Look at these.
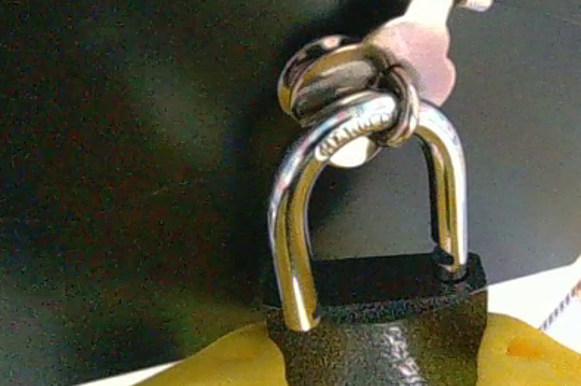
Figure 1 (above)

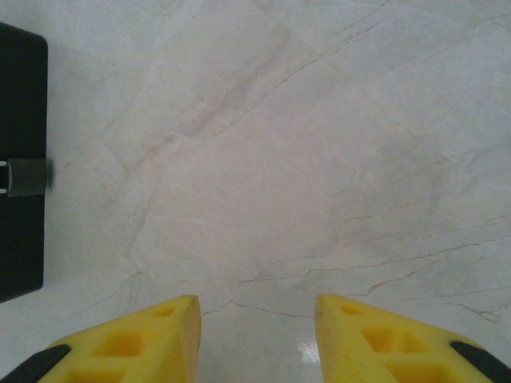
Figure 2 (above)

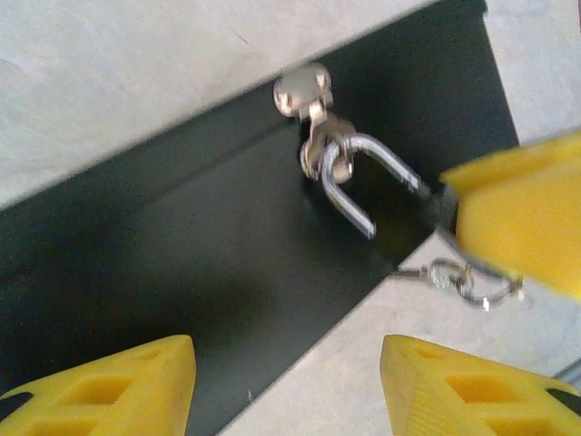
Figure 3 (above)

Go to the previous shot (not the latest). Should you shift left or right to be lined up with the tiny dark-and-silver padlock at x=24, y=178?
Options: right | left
left

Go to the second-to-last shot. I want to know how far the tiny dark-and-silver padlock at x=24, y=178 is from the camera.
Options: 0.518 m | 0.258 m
0.258 m

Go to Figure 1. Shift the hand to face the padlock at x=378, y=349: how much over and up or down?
Left 0.001 m, up 0.018 m

